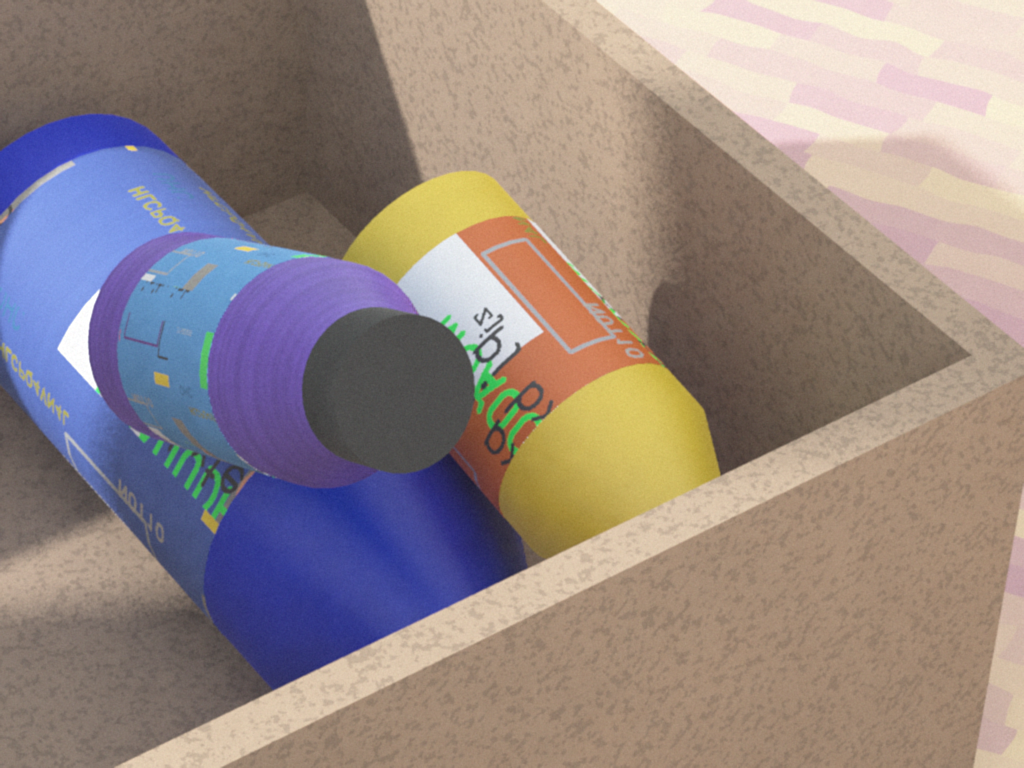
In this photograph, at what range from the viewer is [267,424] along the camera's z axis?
0.645m

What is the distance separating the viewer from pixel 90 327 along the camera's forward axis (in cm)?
70.2

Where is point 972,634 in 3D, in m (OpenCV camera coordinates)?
(0.095, 0.052, 0.706)

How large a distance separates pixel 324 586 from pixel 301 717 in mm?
117

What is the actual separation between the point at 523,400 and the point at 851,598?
3.03 inches

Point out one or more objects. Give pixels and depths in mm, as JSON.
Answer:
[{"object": "bottle", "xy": [540, 367], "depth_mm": 687}]

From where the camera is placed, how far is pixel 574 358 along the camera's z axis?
0.687 metres

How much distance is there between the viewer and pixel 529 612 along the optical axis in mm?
607

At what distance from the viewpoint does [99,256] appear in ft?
2.496

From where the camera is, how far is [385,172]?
33.23 inches

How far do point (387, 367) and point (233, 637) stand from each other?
0.380 ft

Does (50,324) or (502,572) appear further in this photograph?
(50,324)

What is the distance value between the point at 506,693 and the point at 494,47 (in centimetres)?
20.7

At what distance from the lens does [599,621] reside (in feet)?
2.037

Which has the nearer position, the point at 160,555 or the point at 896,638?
the point at 896,638

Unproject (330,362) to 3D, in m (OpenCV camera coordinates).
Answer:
(-0.034, -0.004, 0.629)

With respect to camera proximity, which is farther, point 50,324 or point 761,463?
point 50,324

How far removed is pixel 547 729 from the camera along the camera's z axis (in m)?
0.631
